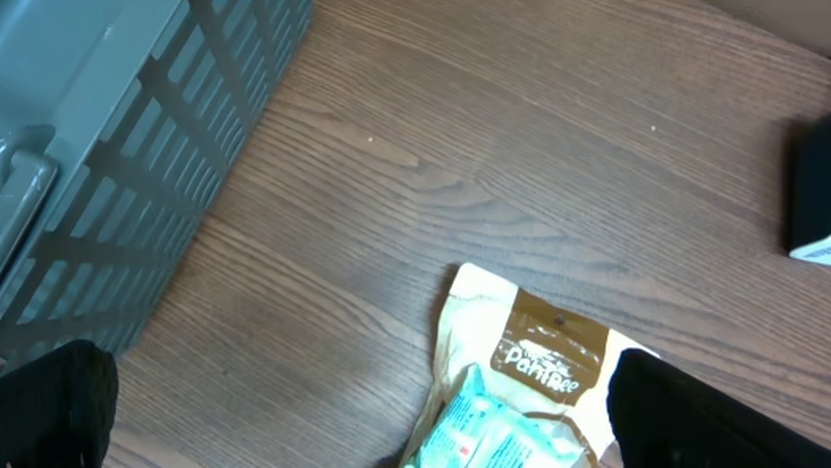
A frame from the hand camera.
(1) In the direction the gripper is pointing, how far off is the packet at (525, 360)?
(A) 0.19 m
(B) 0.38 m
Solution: A
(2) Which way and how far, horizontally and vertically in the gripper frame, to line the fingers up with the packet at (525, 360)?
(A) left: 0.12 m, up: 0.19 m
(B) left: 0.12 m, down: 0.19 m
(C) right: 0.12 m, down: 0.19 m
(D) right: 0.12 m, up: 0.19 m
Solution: C
